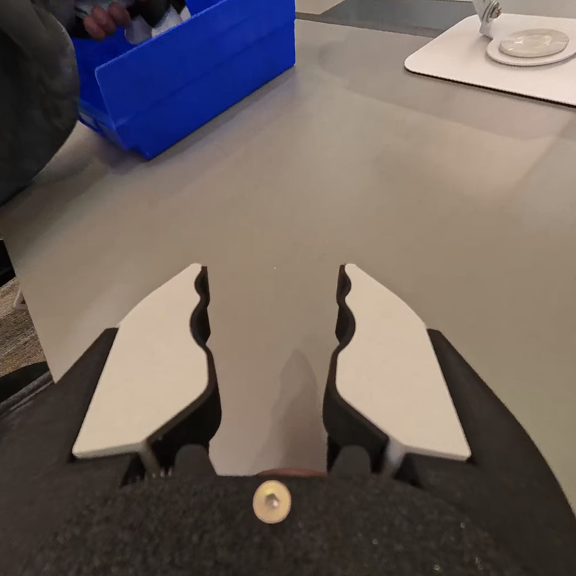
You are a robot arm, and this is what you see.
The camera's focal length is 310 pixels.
Prompt: Estimate the distance from the camera to the grey table at 385,200. (Unit: cm) Reply in plain English.
Response: Looks like 26.8 cm.

Prompt: Estimate depth: the spot at 527,138. (Unit: cm) Reply in plain English.
Response: Somewhere near 28.2 cm.

Prompt: distance from the grey table at 385,200 to the spot at 25,281 (cm)? Reply in plain English.
Response: Just about 34.5 cm.

